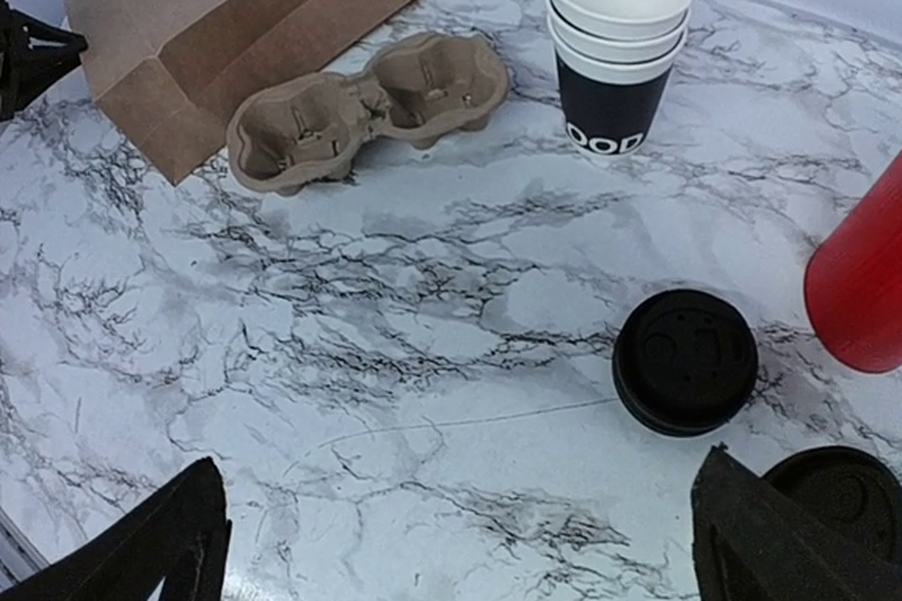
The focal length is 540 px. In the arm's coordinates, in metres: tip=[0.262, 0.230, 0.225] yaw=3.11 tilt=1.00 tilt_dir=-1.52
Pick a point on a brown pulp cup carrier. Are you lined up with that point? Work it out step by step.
Brown pulp cup carrier: pixel (430, 85)
Where the gripper would land if it went straight down: (507, 508)
Gap right in the picture ≈ -0.045 m
Gap up in the picture ≈ 0.313 m
Picture right, in the arm's axes = (cos(yaw), sin(yaw)) = (cos(3.11), sin(3.11)) = (-1.000, 0.032)
Picture up, in the arm's axes = (-sin(yaw), cos(yaw)) = (-0.032, -1.000)
Move = gap right × picture right + gap up × picture up = -0.045 × (-1.000, 0.032) + 0.313 × (-0.032, -1.000) = (0.035, -0.314) m
New position = tip + move = (0.262, 0.230) + (0.035, -0.314) = (0.297, -0.084) m
Distance to move = √(0.035² + (-0.314)²) = 0.316 m
Lined up (within 0.02 m)? 0.316 ≥ 0.02, so no
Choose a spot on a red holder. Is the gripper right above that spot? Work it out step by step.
Red holder: pixel (887, 281)
Where the gripper would land if it went straight down: (507, 508)
Gap right in the picture ≈ 0.211 m
Gap up in the picture ≈ 0.081 m
Picture right, in the arm's axes = (cos(yaw), sin(yaw)) = (cos(3.11), sin(3.11)) = (-1.000, 0.032)
Picture up, in the arm's axes = (-sin(yaw), cos(yaw)) = (-0.032, -1.000)
Move = gap right × picture right + gap up × picture up = 0.211 × (-1.000, 0.032) + 0.081 × (-0.032, -1.000) = (-0.214, -0.074) m
New position = tip + move = (0.262, 0.230) + (-0.214, -0.074) = (0.048, 0.156) m
Distance to move = √((-0.214)² + (-0.074)²) = 0.226 m
Lined up (within 0.02 m)? 0.226 ≥ 0.02, so no
